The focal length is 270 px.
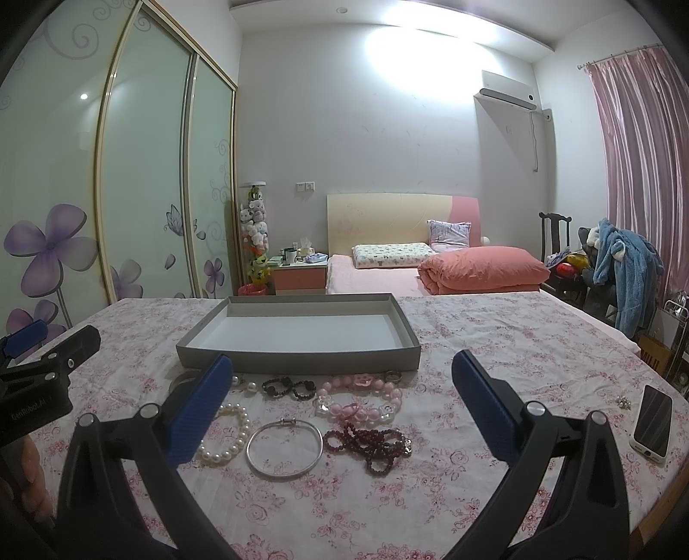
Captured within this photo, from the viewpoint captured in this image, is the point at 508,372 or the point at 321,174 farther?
the point at 321,174

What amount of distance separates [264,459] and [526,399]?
0.927 ft

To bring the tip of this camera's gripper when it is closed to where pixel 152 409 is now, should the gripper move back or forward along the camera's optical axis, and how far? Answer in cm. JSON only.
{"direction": "back", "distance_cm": 7.0}

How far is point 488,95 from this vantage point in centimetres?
193.6

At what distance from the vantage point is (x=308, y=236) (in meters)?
2.425

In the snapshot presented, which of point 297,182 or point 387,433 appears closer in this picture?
point 387,433

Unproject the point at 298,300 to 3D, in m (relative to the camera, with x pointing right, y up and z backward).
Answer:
(-0.086, -0.037, -0.501)

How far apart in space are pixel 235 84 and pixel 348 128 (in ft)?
4.106

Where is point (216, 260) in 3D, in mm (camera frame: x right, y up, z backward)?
(-1021, 171, -1966)

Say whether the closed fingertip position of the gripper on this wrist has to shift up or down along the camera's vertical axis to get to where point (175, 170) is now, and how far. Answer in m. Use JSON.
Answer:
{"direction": "up", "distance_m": 0.745}

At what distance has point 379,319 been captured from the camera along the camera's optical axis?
1.522 ft

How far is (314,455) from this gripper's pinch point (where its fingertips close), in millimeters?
135

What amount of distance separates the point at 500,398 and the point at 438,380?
24.3 cm

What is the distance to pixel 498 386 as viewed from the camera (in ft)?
0.247

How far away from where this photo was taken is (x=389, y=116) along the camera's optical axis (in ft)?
7.027

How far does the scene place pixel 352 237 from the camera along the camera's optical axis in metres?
2.360

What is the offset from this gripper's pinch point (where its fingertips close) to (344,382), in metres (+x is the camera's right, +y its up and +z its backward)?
(0.000, -0.081, -0.163)

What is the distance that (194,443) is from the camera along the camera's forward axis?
0.213 feet

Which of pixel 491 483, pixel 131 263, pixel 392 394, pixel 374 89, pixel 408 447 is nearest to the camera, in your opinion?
pixel 491 483

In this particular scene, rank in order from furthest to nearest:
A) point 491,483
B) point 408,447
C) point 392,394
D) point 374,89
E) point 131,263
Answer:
point 374,89, point 131,263, point 392,394, point 408,447, point 491,483

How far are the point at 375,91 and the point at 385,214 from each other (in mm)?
1258

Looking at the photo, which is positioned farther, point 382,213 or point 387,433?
point 382,213

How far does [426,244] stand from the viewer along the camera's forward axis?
89.08 inches

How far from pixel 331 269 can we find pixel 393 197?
0.910m

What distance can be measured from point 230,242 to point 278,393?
7.403ft

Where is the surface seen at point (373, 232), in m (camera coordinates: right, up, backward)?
(0.267, 0.442, -2.352)

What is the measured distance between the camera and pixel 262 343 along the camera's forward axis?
0.391 meters
